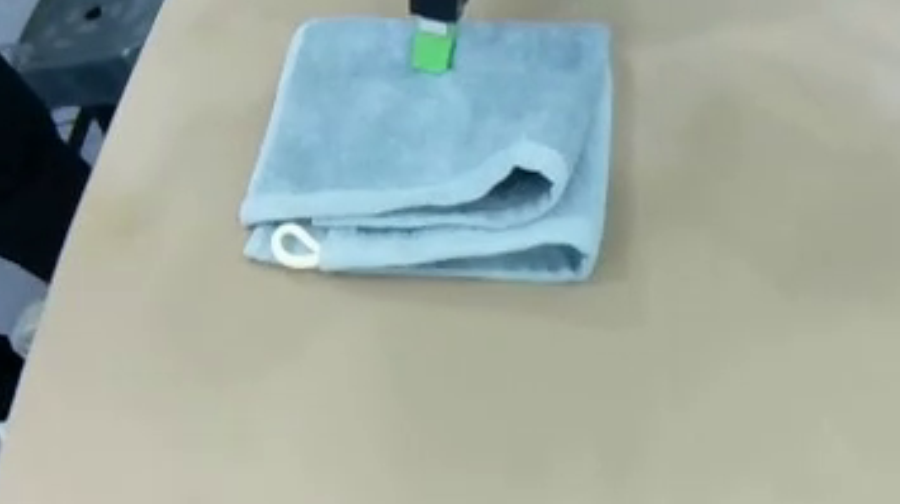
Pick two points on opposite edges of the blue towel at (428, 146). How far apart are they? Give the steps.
Real size ~ 19.8 cm
Opposite edges: (265, 139), (610, 155)
Apparent size = sqrt((610 - 265)**2 + (155 - 139)**2) = 345 px
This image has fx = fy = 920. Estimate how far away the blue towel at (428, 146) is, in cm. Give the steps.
Distance from the camera = focal length * real size / apparent size = 920 * 19.8 / 345 = 52.8 cm
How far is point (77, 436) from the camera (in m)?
0.427
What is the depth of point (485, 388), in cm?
43.2
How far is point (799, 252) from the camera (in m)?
0.466
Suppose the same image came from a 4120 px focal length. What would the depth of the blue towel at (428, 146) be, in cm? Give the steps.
Distance from the camera = focal length * real size / apparent size = 4120 * 19.8 / 345 = 236.5 cm
